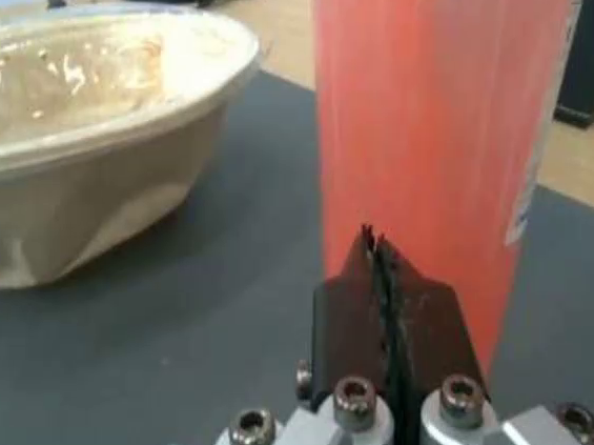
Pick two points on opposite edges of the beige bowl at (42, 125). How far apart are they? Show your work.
Real span: about 13.0 cm
Opposite edges: (13, 21), (82, 263)
Span in pixels = sqrt((82 - 13)^2 + (263 - 21)^2) = 252 px
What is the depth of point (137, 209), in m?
0.265
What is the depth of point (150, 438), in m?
0.196
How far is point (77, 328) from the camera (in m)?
0.237
